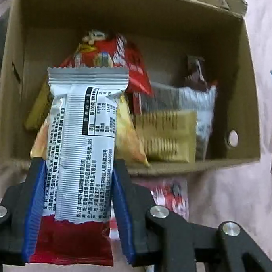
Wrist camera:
The straight-line distance between the wafer pack near (166, 135) and the open cardboard box near (247, 71) is 134mm.
The 3D distance between pixel (174, 154) and the red bag near (130, 59) comes to 124mm.
Judging by eye, the open cardboard box near (247, 71) is 283mm from the camera.
The distance from pixel (4, 2) to the pink snack pouch near (170, 194) is 415mm.
